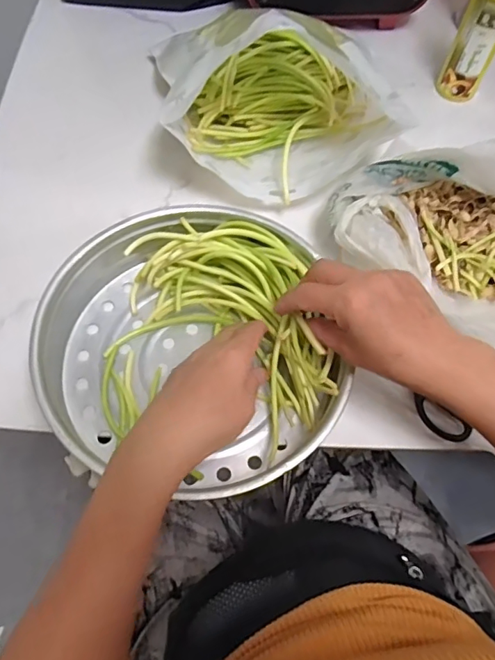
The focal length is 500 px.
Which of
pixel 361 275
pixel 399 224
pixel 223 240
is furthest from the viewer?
pixel 399 224

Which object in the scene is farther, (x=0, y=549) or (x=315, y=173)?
(x=0, y=549)

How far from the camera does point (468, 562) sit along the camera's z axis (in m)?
0.524

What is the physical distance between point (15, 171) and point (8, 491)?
852 mm

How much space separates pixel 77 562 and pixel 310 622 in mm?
170

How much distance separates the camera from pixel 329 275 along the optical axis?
14.58 inches

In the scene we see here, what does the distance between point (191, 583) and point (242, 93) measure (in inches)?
20.77

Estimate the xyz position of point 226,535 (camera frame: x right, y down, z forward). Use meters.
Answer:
(-0.024, 0.240, 0.587)

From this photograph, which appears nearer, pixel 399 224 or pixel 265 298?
pixel 265 298

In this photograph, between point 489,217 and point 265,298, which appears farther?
point 489,217

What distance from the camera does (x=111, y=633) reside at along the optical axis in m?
0.277

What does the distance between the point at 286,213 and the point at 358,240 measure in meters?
0.114

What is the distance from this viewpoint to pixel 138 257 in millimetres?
496

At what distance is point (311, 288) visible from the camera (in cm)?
36.3

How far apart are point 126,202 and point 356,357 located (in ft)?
1.107

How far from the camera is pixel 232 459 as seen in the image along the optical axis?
0.424 metres

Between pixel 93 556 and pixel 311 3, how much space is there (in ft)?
2.335

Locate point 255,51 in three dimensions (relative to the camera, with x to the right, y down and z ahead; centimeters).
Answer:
(0.9, -30.9, 55.0)

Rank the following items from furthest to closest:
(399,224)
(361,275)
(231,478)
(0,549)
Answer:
(0,549)
(399,224)
(231,478)
(361,275)

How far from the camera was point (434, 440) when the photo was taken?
0.430 m

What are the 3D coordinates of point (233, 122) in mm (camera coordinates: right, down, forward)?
(-16, -238, 571)

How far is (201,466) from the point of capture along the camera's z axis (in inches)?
16.41

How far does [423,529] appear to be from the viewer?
21.36 inches
